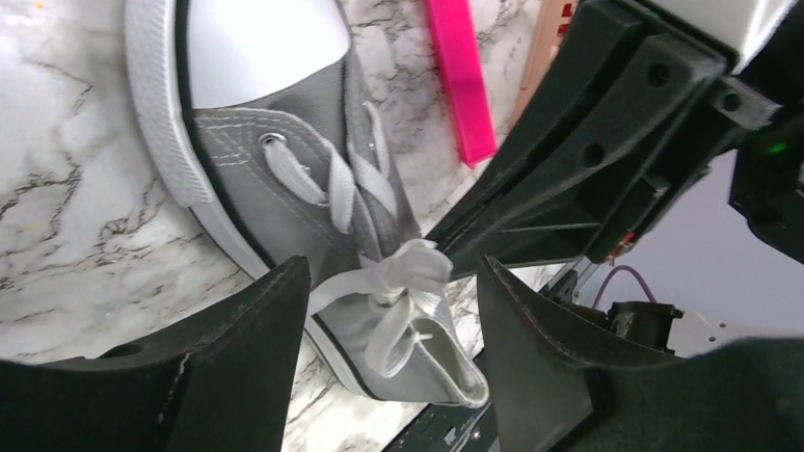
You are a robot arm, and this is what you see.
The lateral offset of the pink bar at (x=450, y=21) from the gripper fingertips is 3 cm right.
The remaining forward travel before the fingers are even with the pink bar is 18 cm.
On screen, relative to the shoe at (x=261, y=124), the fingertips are lower.
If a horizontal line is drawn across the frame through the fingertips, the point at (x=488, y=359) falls below it.
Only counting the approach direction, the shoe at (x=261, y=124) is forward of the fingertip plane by 3 cm.
